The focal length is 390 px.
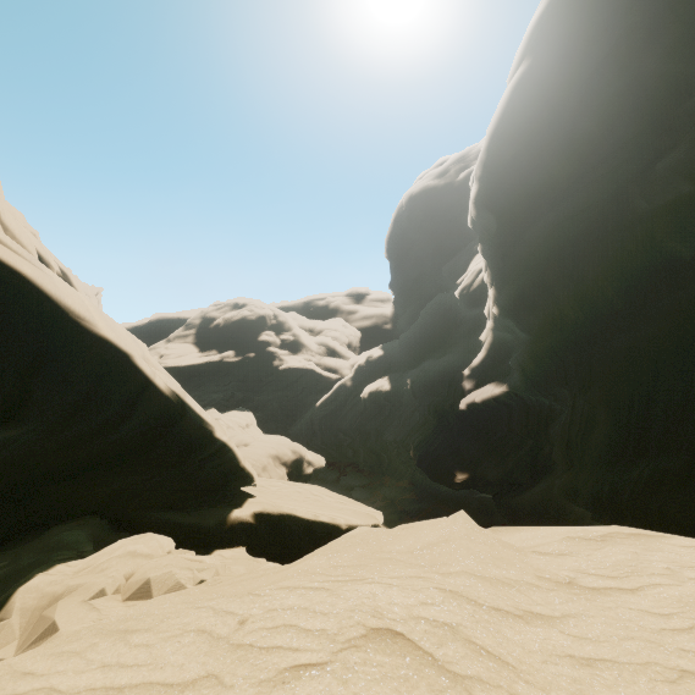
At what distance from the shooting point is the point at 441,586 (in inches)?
77.3

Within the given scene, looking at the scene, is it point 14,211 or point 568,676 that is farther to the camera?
point 14,211

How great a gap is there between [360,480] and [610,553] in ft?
166

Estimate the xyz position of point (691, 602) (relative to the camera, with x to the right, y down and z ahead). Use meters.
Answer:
(1.78, 1.32, 2.10)

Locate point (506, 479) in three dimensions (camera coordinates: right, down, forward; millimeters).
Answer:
(11276, 9366, 28337)

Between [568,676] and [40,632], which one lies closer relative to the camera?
[568,676]

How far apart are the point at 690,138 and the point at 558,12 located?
11.1 metres

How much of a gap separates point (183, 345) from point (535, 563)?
57.3 meters

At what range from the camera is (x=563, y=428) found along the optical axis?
22685 mm

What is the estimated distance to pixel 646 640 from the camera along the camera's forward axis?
1.78 m

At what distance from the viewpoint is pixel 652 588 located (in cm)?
226

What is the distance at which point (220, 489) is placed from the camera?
12.0 meters

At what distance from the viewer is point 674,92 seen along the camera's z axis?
17.6 m

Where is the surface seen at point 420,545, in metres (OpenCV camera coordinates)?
(0.48, 1.29, 2.58)

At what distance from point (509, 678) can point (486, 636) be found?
18 centimetres

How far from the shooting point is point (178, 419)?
31.5ft

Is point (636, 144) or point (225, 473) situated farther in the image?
point (636, 144)

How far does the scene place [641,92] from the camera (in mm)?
18654

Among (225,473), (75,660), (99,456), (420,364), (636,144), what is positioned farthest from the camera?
(420,364)

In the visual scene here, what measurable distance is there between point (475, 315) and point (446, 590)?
154ft

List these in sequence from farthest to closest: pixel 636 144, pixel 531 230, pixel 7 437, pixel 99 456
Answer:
pixel 531 230, pixel 636 144, pixel 99 456, pixel 7 437

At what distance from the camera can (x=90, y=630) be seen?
1.69 m

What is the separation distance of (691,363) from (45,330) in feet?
70.0
